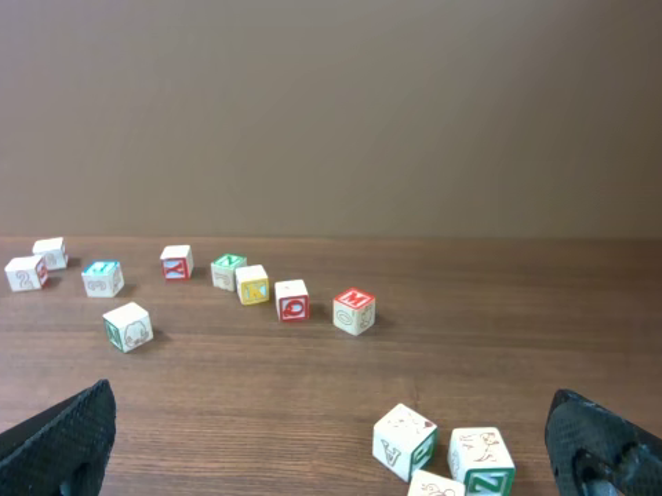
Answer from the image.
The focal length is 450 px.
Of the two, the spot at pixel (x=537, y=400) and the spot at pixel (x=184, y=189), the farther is the spot at pixel (x=184, y=189).
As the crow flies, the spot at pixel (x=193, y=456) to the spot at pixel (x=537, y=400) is 264 mm.
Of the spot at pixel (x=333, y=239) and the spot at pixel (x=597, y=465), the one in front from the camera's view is the spot at pixel (x=597, y=465).
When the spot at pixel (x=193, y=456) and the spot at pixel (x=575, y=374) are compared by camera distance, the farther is the spot at pixel (x=575, y=374).
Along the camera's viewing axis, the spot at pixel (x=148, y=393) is 362 mm out.
